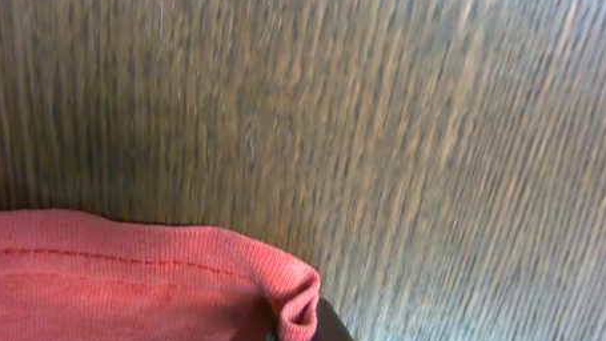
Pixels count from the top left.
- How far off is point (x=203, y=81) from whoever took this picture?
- Approximately 77 mm.
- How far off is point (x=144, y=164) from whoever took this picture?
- Approximately 81 mm.
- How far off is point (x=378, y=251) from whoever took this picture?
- Approximately 91 mm.
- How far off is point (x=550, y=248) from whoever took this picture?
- Approximately 92 mm.
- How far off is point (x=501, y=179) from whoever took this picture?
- Approximately 86 mm.
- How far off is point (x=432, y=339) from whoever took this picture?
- Approximately 100 mm.
